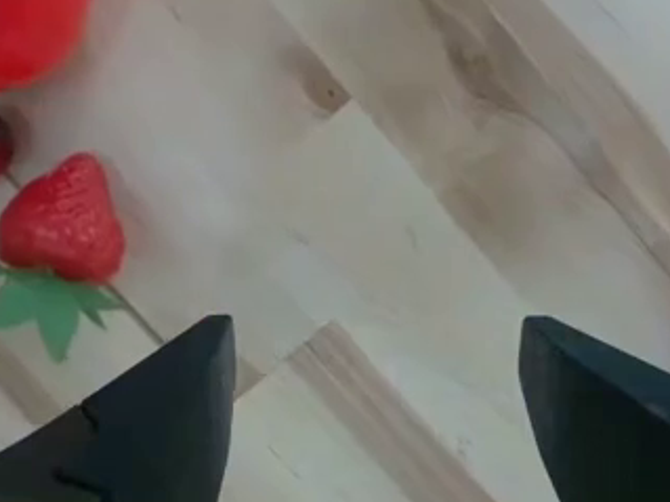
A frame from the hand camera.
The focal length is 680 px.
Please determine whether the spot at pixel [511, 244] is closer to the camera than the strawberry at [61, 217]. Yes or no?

No

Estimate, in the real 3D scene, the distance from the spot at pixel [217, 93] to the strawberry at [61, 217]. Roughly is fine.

54 millimetres

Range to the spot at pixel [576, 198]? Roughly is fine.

193 millimetres

